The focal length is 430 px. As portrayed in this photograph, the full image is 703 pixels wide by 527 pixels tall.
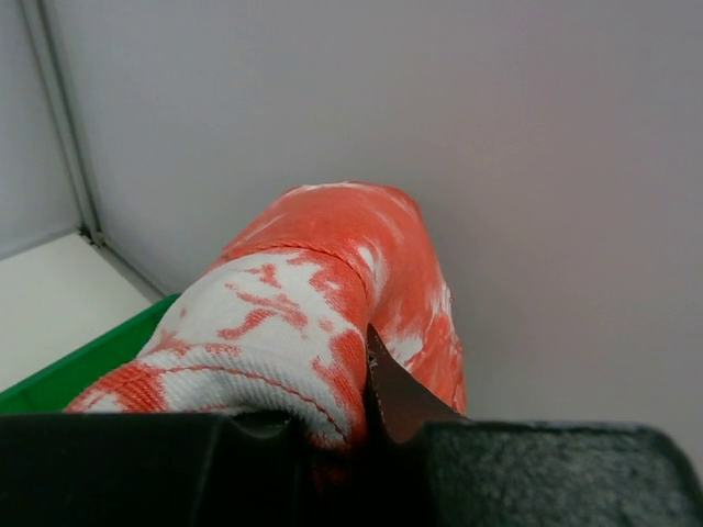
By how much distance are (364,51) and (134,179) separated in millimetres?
426

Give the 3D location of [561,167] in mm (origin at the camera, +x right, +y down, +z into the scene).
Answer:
(116, -55, 236)

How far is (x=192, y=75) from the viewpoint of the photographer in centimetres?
40.0

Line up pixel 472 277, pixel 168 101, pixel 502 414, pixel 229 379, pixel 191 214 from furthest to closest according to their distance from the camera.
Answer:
pixel 191 214 > pixel 168 101 > pixel 502 414 > pixel 472 277 > pixel 229 379

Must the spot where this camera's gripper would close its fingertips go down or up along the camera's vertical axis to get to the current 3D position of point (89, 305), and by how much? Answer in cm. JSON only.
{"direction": "down", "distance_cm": 3.3}

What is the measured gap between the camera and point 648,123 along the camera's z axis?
0.203 meters

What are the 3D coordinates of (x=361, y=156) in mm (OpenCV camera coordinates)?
(8, -81, 315)

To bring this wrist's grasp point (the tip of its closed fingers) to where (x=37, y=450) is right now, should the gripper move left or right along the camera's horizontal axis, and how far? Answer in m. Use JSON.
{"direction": "left", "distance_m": 0.019}

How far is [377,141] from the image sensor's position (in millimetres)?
300

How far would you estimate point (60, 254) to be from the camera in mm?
648

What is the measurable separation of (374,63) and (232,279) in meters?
0.223

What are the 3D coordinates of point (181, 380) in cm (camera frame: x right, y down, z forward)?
(-2.9, 1.9, 7.3)

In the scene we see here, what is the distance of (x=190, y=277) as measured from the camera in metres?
0.600

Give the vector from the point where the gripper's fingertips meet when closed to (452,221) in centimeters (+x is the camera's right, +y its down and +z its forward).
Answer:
(7.3, -5.2, 14.6)

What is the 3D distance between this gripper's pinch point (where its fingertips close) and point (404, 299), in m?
0.032

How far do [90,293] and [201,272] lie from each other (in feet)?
0.571

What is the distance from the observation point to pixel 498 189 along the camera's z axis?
0.264 metres

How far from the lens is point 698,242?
21.5cm

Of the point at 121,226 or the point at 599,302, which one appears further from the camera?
the point at 121,226

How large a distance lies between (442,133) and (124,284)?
0.542 meters

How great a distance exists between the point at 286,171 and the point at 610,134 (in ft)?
0.818

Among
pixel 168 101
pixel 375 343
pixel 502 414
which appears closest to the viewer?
pixel 375 343

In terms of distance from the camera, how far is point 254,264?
0.105 metres

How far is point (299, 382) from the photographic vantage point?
0.076 meters

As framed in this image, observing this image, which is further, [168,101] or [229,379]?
[168,101]

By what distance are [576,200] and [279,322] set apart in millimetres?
213

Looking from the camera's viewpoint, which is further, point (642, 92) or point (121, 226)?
point (121, 226)
